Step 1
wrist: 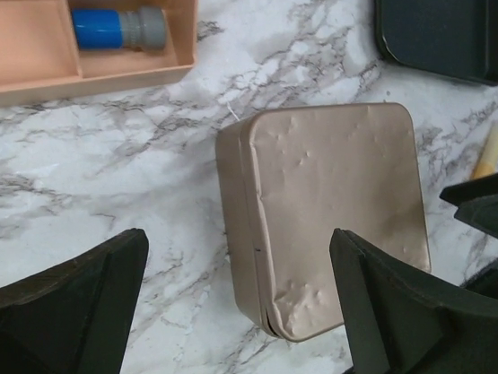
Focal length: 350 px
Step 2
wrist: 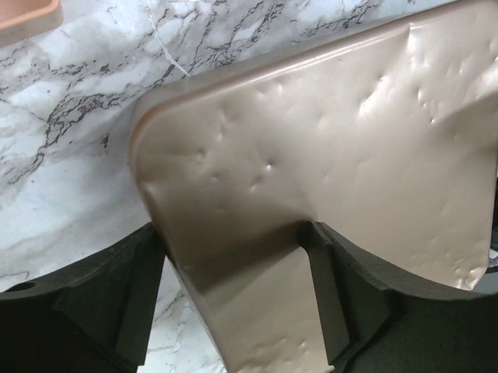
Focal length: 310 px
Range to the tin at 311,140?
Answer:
Roughly 5.2 inches.
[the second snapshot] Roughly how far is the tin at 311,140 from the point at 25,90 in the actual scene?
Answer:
Roughly 5.2 inches.
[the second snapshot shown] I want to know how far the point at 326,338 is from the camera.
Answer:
Roughly 4.6 inches.
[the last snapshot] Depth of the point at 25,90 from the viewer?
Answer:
Roughly 5.4 inches.
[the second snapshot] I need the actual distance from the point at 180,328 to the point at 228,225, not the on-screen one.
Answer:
Roughly 5.4 inches.
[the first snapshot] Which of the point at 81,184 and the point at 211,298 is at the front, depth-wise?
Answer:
The point at 81,184.
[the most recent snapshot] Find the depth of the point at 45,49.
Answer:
Roughly 5.4 inches.
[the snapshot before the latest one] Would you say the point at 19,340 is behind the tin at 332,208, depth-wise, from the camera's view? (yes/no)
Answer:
No.
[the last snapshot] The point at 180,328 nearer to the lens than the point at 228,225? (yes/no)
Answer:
No.
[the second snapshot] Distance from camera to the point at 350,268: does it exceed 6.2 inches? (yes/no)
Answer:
No.
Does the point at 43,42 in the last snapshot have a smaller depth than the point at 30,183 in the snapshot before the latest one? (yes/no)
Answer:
Yes.
